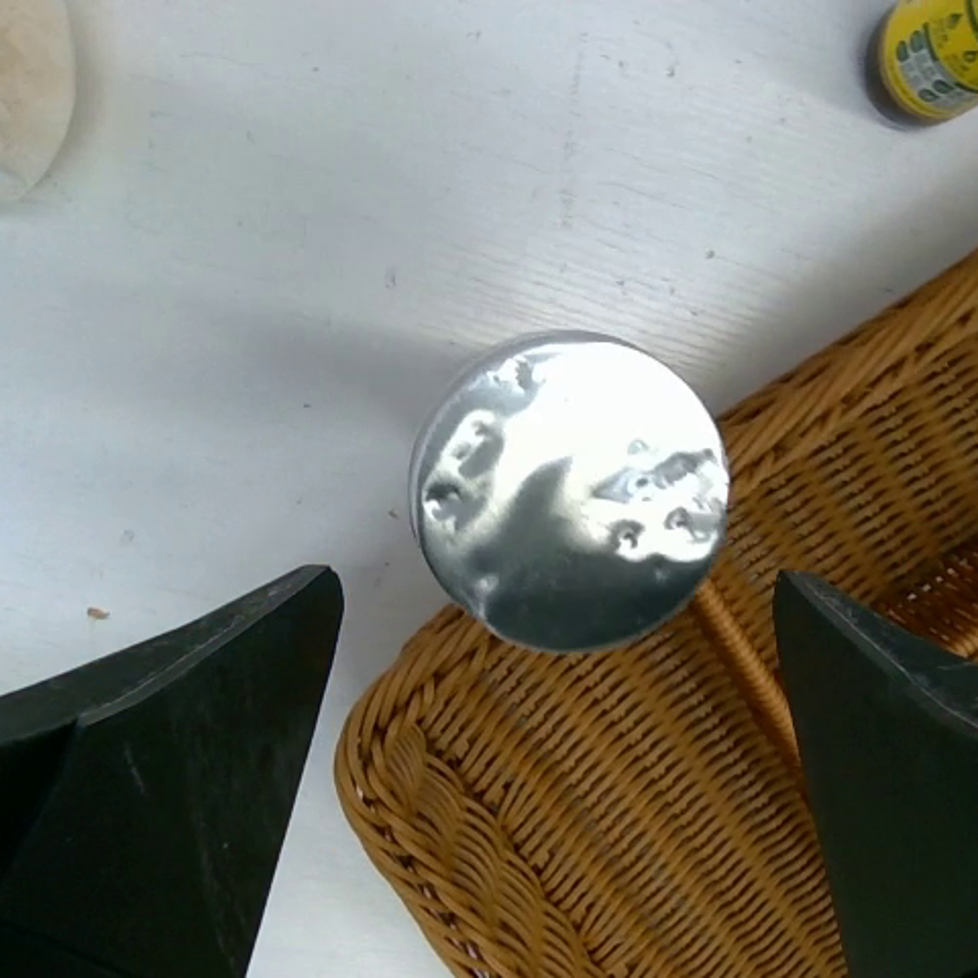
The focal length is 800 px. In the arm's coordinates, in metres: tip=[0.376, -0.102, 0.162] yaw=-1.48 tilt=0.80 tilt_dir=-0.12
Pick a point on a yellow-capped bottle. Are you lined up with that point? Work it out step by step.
Yellow-capped bottle: at (944, 56)
Going straight down, the gripper lands at: (552, 586)
Offset right in the image ≈ 0.138 m
Offset up in the image ≈ 0.142 m
Image right, in the arm's axes = (cos(yaw), sin(yaw)) = (cos(-1.48), sin(-1.48)) = (0.091, -0.996)
Image up, in the arm's axes = (-sin(yaw), cos(yaw)) = (0.996, 0.091)
Move = offset right · image right + offset up · image up = 0.138 · (0.091, -0.996) + 0.142 · (0.996, 0.091) = (0.154, -0.125) m
Goal = tip + move = (0.376, -0.102) + (0.154, -0.125) = (0.530, -0.227) m
Distance to move = √(0.154² + (-0.125)²) = 0.198 m
Lined up (within 0.02 m)? 0.198 ≥ 0.02, so no
